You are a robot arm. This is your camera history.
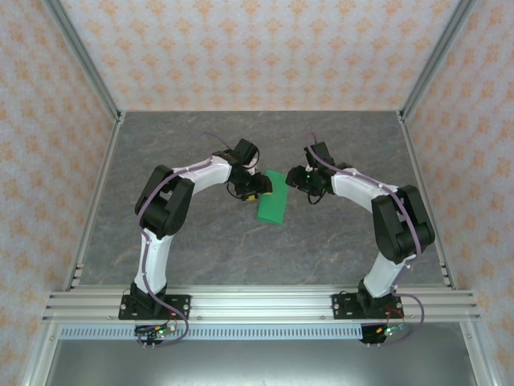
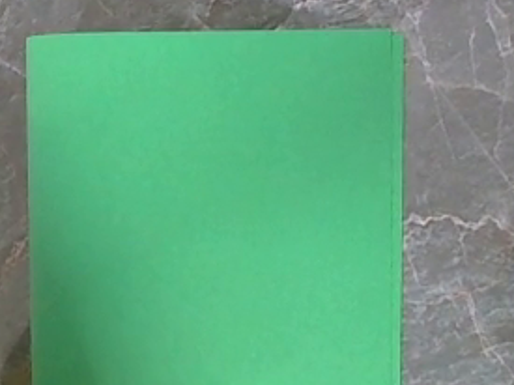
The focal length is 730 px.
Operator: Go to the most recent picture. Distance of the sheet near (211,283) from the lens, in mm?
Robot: 160
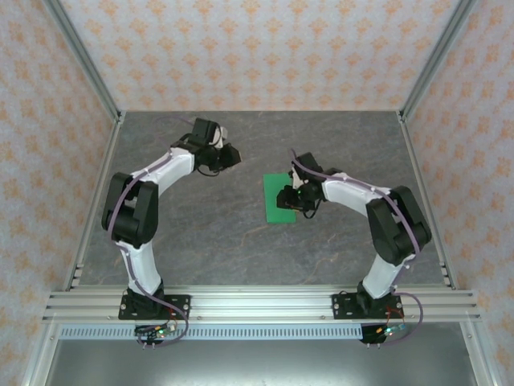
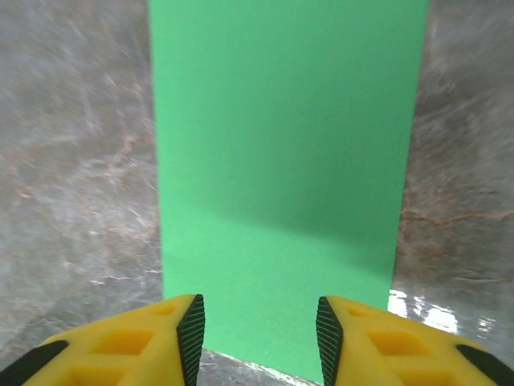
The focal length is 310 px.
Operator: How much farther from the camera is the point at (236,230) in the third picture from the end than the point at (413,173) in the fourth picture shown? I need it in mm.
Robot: 62
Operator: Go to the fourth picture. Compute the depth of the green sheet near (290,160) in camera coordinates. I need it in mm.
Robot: 111
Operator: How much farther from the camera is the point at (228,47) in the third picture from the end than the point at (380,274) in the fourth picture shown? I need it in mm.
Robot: 48
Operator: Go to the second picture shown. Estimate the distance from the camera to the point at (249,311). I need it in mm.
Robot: 157
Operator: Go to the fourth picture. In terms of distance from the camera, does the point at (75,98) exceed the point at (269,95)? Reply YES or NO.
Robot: YES
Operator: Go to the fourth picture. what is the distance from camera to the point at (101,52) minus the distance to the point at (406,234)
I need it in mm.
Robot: 38
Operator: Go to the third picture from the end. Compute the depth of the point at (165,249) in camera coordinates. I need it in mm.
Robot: 164
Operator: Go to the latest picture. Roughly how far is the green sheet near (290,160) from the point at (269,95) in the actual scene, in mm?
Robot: 24
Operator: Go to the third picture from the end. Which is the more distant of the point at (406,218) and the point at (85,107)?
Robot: point at (85,107)
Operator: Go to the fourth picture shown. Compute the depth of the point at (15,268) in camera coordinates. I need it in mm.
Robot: 218
